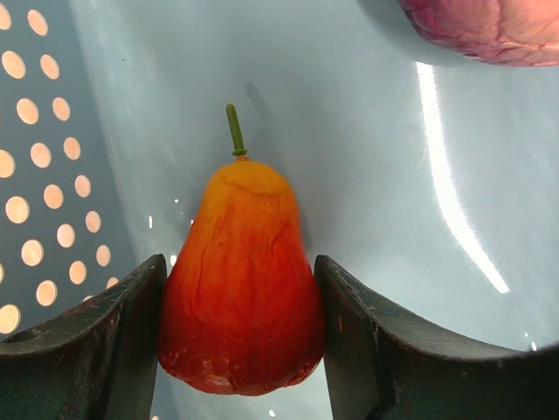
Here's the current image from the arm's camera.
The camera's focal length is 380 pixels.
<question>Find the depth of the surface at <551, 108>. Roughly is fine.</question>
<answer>The distance between the lens and the surface at <551, 108> is 0.13 meters.</answer>
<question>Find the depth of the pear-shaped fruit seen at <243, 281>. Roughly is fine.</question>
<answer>The distance between the lens and the pear-shaped fruit seen at <243, 281> is 0.11 meters.</answer>
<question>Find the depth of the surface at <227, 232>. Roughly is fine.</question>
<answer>The distance between the lens and the surface at <227, 232> is 0.11 meters.</answer>
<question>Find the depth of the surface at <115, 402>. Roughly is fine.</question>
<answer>The distance between the lens and the surface at <115, 402> is 0.08 meters.</answer>
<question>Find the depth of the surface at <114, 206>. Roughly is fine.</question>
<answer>The distance between the lens and the surface at <114, 206> is 0.16 meters.</answer>
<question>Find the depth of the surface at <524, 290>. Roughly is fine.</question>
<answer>The distance between the lens and the surface at <524, 290> is 0.15 meters.</answer>
